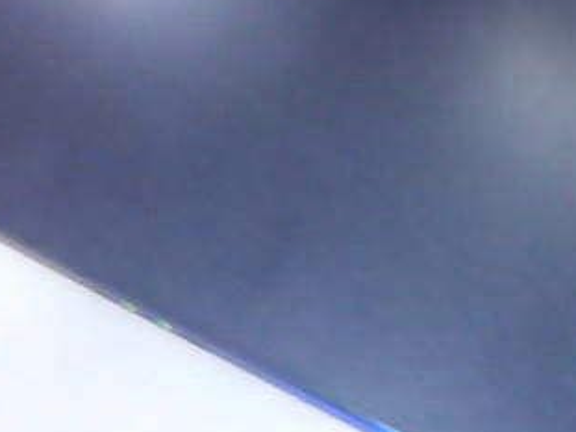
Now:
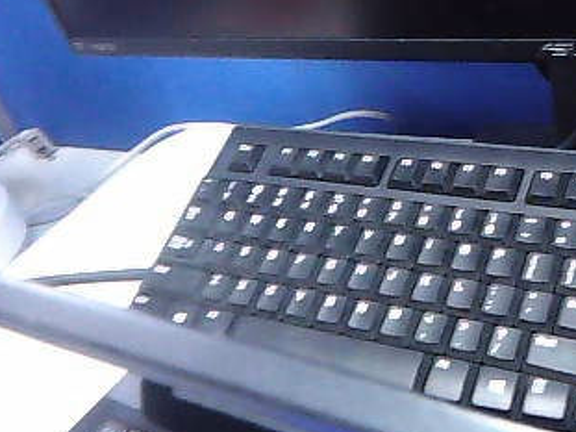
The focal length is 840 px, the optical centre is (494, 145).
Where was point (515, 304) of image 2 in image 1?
out of view
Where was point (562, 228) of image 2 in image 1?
out of view
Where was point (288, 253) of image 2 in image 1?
out of view
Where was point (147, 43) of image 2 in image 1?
out of view
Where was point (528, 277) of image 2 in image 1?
out of view
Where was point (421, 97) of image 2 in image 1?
out of view
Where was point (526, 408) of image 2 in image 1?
out of view
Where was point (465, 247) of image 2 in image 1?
out of view
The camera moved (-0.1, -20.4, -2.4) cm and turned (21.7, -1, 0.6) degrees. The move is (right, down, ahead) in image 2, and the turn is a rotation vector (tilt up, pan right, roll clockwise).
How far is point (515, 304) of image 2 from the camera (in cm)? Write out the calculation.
Same point in image 1: out of view, so can't triangulate
Depth by eye ≈ 38.8 cm
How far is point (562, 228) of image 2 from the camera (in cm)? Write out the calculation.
Same point in image 1: out of view, so can't triangulate
Depth by eye ≈ 40.2 cm
